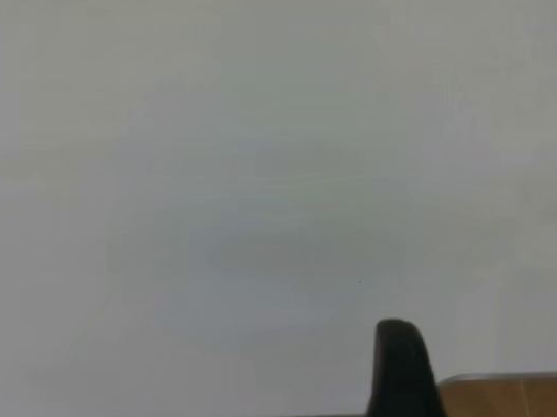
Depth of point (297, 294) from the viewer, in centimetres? 48.5
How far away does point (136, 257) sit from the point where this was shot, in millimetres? 502
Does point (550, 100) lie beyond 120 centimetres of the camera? no
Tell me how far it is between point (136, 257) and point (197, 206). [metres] 0.062
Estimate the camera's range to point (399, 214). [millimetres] 513
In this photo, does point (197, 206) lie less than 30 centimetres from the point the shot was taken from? no
